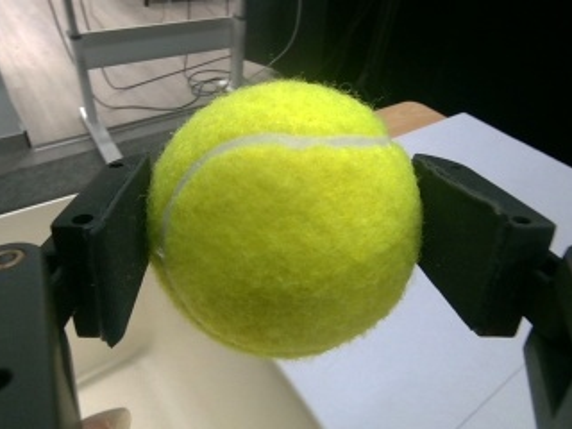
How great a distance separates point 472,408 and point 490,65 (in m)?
1.340

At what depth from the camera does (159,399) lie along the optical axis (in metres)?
0.260

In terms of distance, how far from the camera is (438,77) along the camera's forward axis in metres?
1.512

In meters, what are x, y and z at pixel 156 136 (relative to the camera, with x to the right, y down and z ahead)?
(-0.608, -0.364, 1.771)

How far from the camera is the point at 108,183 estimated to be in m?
0.087

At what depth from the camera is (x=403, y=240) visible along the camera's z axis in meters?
0.073

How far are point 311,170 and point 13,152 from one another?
6.146 ft

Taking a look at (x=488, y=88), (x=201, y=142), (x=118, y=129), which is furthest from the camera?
(x=118, y=129)

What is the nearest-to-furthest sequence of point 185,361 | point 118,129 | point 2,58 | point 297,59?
point 185,361
point 118,129
point 297,59
point 2,58

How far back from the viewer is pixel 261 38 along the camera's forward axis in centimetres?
208.6

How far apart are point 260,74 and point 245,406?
2.378 meters

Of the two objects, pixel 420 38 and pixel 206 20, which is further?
pixel 206 20

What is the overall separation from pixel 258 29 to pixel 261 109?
2235 mm

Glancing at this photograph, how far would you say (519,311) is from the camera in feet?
0.276

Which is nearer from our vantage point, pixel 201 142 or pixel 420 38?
pixel 201 142

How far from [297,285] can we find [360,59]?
1.837 metres

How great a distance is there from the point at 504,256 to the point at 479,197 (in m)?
0.013

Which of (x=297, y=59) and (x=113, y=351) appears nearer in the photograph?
(x=113, y=351)

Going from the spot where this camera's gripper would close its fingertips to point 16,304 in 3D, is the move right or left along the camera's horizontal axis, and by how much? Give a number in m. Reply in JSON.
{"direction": "left", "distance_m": 0.039}

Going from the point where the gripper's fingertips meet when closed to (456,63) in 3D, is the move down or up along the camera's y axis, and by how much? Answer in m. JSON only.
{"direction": "up", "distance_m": 0.537}

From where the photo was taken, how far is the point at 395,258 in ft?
0.237

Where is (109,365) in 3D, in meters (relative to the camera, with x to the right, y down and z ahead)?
(-0.129, 0.110, 0.273)

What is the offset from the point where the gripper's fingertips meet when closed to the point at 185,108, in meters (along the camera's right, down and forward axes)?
(-0.533, -0.558, 1.904)

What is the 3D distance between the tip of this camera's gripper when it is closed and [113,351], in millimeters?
232

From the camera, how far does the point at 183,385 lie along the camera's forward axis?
25.9cm

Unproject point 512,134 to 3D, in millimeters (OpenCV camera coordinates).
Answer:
(750, -266, 1349)

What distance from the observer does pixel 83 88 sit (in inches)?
62.84
